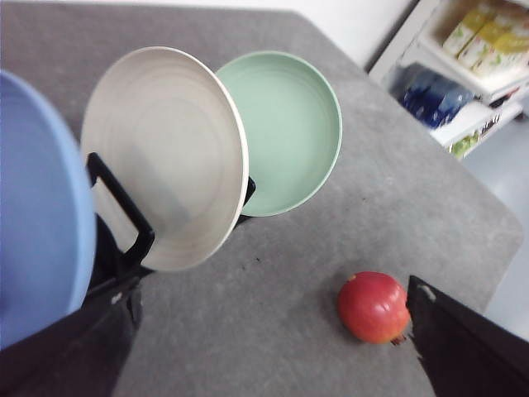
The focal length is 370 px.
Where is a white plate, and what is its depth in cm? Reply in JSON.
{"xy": [165, 156], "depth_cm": 39.6}
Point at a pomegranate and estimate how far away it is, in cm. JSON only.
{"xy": [374, 305], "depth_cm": 44.7}
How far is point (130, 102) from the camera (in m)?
0.40
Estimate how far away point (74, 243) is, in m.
0.27
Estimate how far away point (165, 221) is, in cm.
40.2
